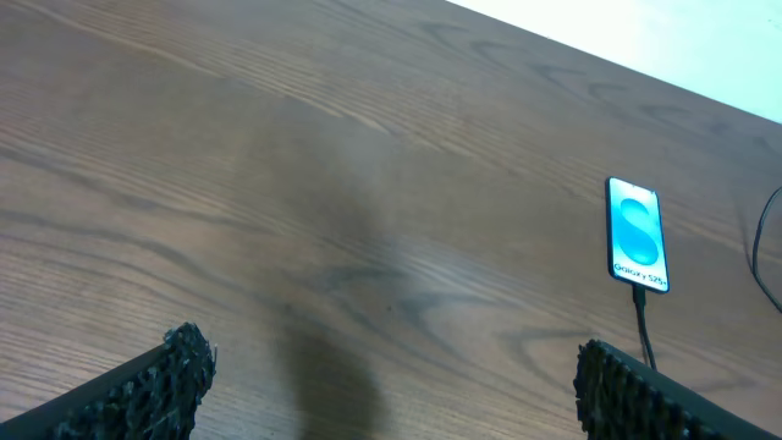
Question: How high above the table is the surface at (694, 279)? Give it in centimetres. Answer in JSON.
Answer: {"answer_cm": 0.0}

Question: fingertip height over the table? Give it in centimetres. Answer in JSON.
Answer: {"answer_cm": 27.5}

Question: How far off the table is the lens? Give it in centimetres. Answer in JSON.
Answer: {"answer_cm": 37.2}

